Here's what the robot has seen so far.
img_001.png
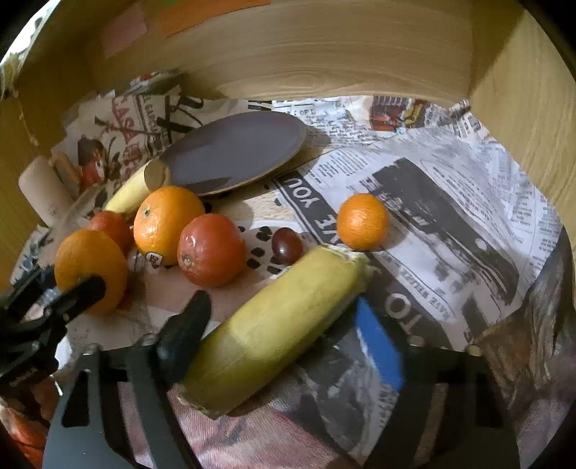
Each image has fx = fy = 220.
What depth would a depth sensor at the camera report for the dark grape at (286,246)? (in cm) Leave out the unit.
14.5

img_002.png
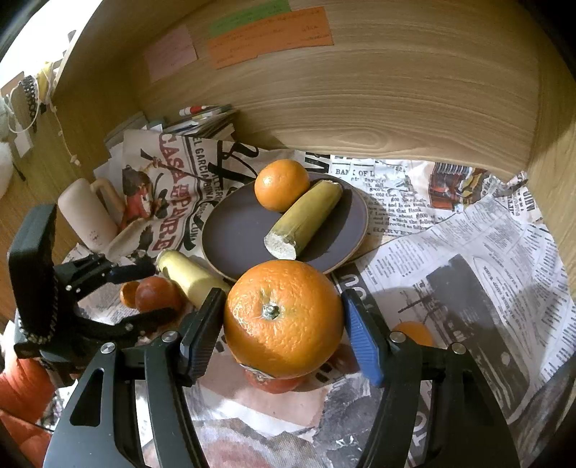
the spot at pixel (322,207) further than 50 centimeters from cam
no

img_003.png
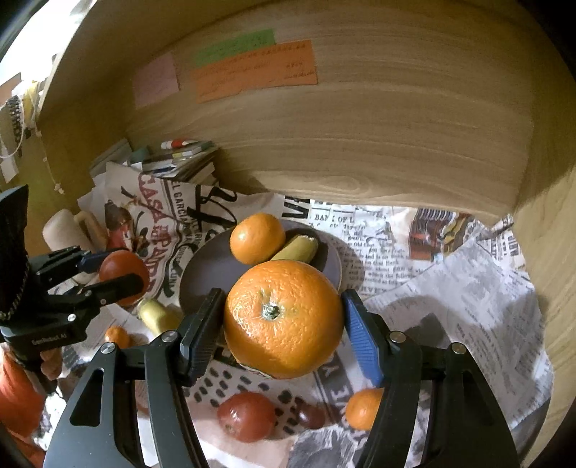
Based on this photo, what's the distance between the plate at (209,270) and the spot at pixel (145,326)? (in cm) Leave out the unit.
11.8

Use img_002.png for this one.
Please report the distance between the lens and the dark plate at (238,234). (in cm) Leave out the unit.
26.7

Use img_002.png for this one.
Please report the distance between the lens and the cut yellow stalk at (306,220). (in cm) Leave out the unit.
21.7

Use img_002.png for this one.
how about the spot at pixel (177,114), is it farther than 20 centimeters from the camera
yes

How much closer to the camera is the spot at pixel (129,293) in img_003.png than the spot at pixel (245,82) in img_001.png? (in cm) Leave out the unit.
17.2

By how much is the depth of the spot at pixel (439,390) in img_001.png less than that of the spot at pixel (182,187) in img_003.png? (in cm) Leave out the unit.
22.5

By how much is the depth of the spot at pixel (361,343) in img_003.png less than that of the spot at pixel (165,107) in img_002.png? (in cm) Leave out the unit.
30.6

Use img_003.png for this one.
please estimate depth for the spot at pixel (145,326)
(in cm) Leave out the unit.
23.5

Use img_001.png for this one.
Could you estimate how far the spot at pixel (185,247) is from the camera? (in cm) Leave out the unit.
12.6

